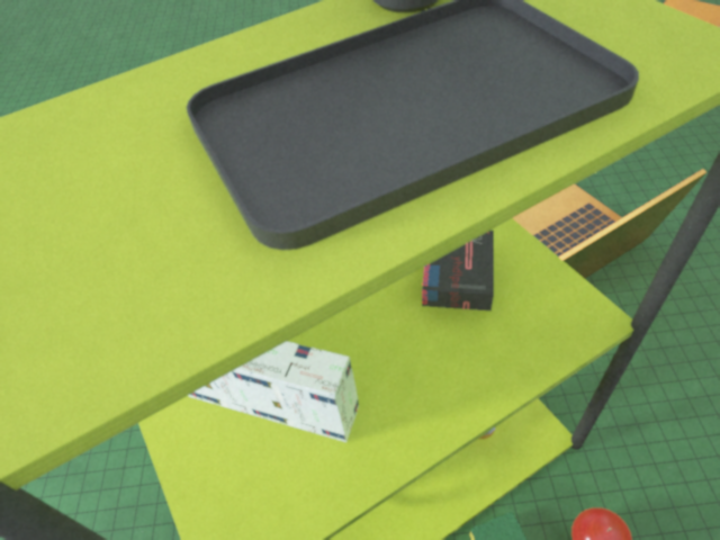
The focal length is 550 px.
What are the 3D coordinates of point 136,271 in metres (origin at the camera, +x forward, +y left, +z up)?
(0.265, 0.107, -0.001)

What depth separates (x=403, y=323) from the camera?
0.581 m

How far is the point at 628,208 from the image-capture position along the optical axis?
1066 millimetres

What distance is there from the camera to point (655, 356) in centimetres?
86.3

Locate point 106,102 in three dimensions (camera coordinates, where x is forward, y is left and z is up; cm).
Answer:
(36.3, 16.7, 11.0)

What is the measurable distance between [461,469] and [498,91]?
1.920 feet

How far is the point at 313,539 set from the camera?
0.453 metres

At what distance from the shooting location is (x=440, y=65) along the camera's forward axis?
35.1cm

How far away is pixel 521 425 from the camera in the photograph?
0.799m

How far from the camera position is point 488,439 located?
2.592ft

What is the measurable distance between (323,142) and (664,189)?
1.001m

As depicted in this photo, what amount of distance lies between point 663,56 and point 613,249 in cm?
61.3

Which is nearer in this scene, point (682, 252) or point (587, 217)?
point (682, 252)

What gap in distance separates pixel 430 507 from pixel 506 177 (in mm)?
583

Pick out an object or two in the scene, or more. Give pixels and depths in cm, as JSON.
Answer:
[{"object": "tray", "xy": [399, 114], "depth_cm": 32.2}, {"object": "box", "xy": [462, 277], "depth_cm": 57.4}]

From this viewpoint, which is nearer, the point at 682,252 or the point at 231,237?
the point at 231,237

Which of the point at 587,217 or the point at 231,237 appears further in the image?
the point at 587,217

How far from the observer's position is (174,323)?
0.243 metres
